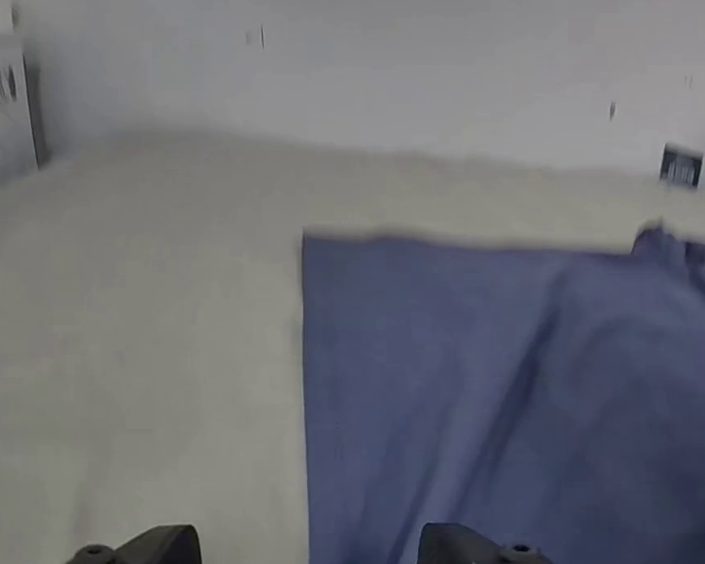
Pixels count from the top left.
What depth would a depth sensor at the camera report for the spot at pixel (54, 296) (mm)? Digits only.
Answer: 489
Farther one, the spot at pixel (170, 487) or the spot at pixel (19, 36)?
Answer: spot at pixel (19, 36)
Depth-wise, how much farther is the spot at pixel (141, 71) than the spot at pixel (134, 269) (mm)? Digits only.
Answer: 498
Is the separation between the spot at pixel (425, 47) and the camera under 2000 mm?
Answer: yes
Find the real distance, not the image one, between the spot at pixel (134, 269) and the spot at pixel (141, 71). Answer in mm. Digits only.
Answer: 785
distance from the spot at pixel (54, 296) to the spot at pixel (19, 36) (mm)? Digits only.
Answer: 1031
